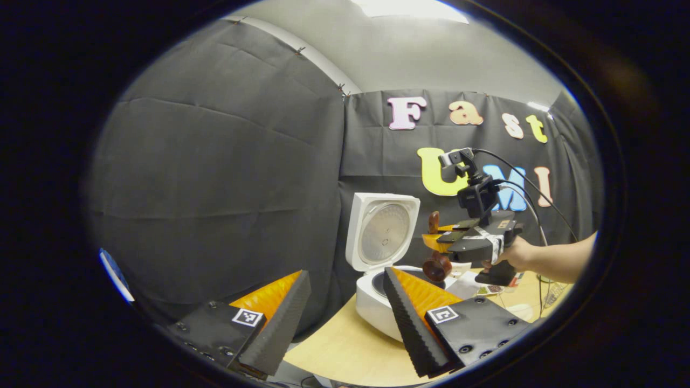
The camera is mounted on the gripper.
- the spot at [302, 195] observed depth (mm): 904
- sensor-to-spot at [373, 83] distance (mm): 2536
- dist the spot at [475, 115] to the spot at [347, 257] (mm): 1349
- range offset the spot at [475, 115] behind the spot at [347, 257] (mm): 380
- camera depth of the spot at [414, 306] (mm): 80
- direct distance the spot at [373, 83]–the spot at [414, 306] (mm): 3527
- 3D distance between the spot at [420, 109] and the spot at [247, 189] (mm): 1257
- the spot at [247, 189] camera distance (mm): 618
